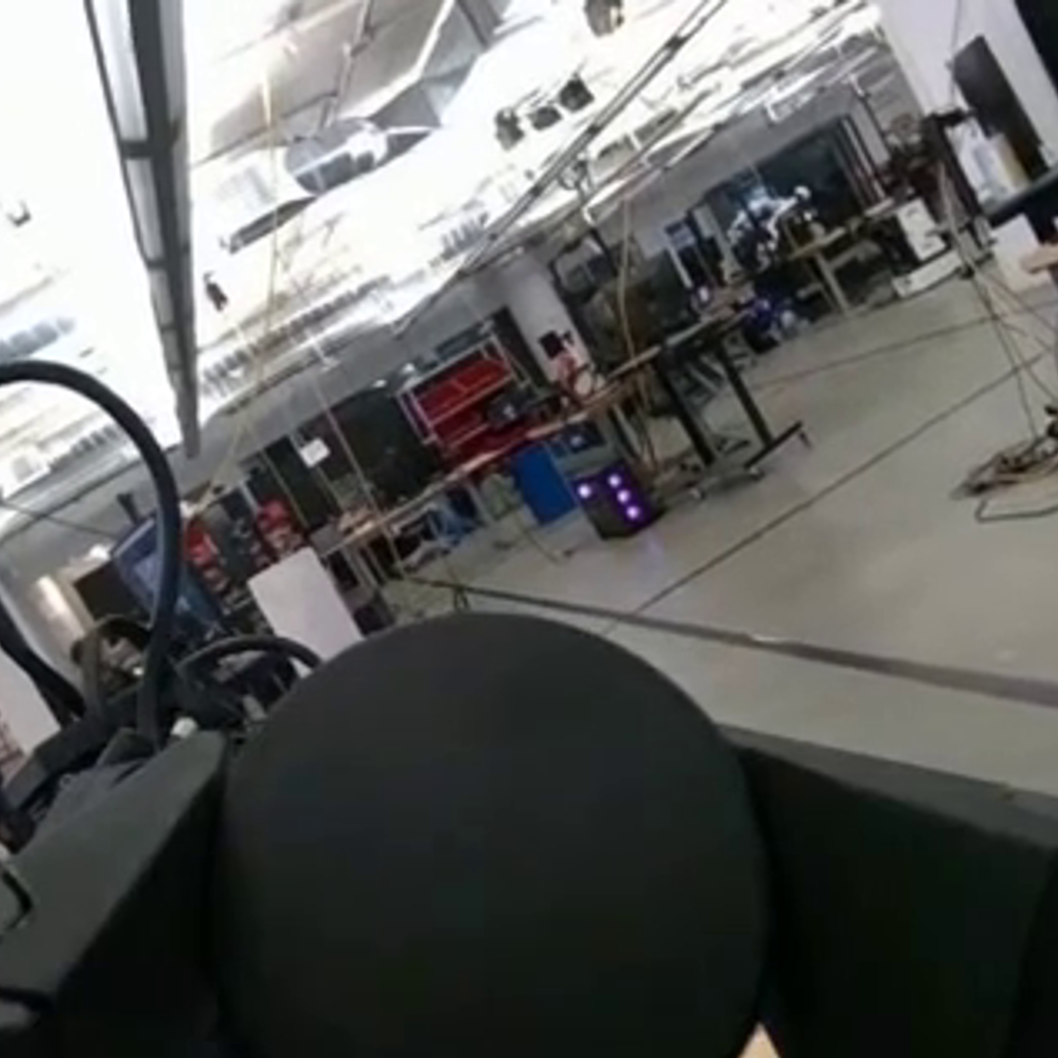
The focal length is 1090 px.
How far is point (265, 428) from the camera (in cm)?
559.8
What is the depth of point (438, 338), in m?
5.653
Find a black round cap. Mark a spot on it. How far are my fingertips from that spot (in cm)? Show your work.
Where the fingertips would meet: at (477, 775), depth ≈ 10.9 cm
Black round cap: at (492, 922), depth ≈ 8.3 cm
Ahead = object depth - fingertip depth = 8.3 - 10.9 = -2.6 cm
Right of the fingertips ≈ -0.1 cm
Down from the fingertips ≈ 0.7 cm
Straight-line distance = √(ahead² + right² + down²) = √((-2.6)² + (-0.1)² + 0.7²) = 2.7 cm
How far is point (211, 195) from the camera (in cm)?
520.7
